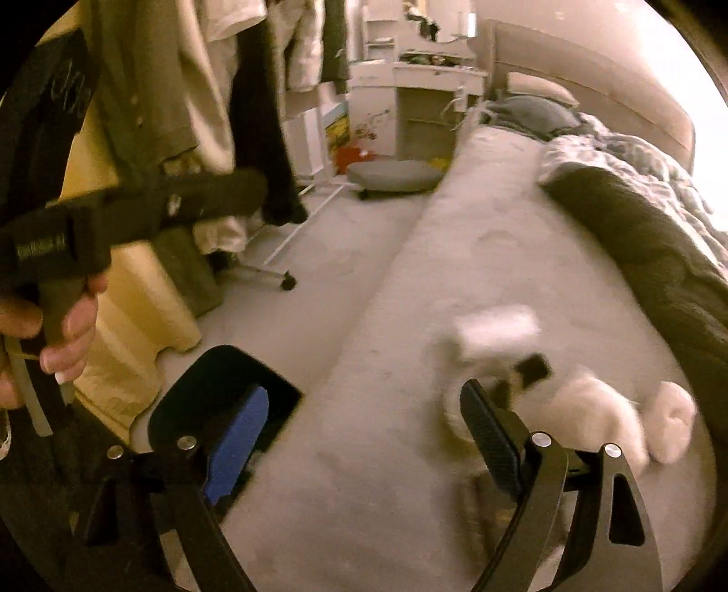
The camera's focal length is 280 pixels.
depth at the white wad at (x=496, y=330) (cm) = 17.3
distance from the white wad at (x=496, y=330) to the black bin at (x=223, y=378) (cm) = 36.2
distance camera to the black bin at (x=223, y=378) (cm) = 36.4
